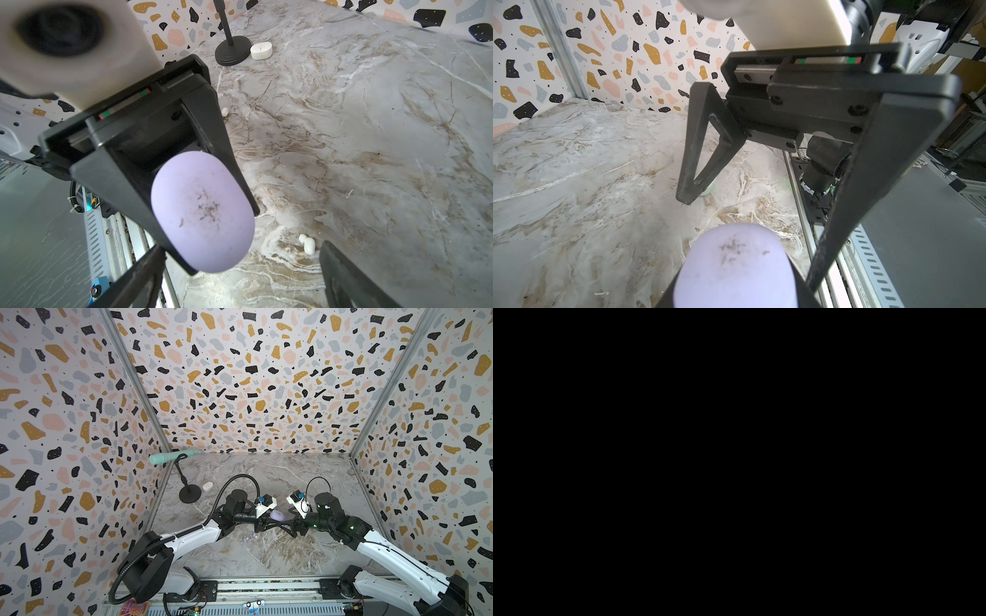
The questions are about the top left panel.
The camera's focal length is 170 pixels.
Kindly provide the distance between the white case at column 261, row 51 and point column 276, row 76. Answer: 8.3 centimetres
Kindly provide the distance between point column 214, row 77 and point column 291, row 210. Answer: 39.8 centimetres
Kindly provide the distance between point column 309, row 113 and point column 364, row 66. Answer: 16.8 centimetres
Kindly provide the distance between point column 372, row 138 and point column 120, row 166. Answer: 36.8 centimetres
Is the gap between the camera and point column 276, row 76 smaller than 20 centimetres? Answer: no
How far is the white case at column 261, row 51 from me, looking through this camera? Answer: 46.1 centimetres
nearer the camera? point column 364, row 66 or point column 120, row 166 Answer: point column 120, row 166
Find the distance between point column 214, row 77 and the camera. Answer: 50.0 centimetres
